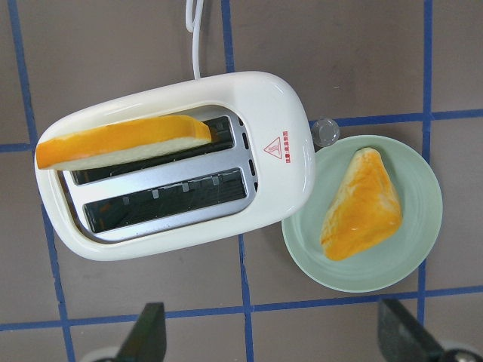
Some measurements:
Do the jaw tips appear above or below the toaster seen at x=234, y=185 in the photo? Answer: below
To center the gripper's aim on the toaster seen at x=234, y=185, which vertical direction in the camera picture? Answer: up
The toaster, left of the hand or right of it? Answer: left
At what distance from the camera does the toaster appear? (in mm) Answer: 316 mm
